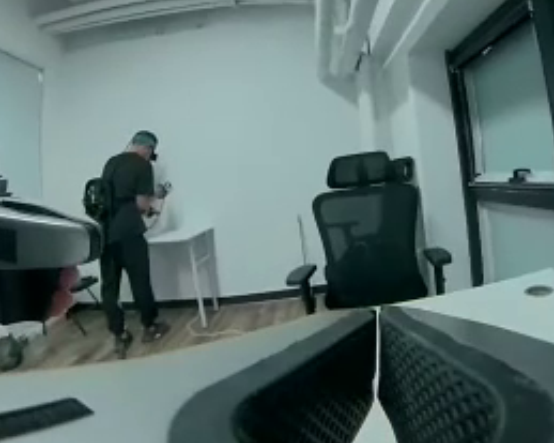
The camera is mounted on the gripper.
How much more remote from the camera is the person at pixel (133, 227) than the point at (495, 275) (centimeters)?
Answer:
About 93 cm
